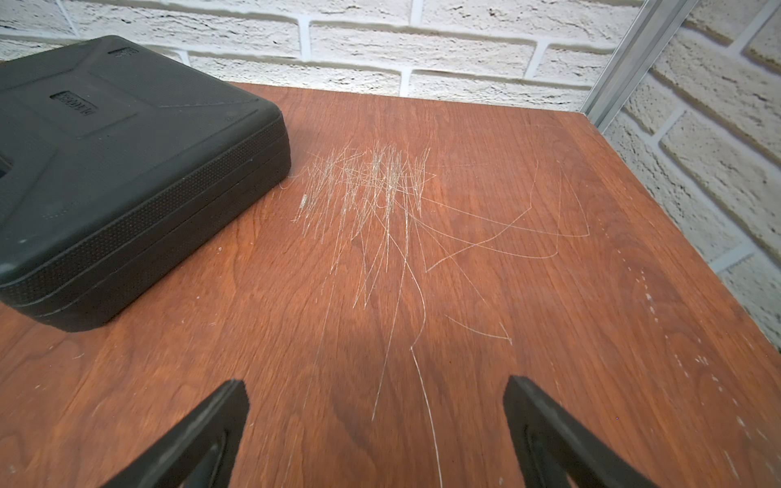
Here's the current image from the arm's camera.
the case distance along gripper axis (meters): 0.093
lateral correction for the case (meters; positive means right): -0.145
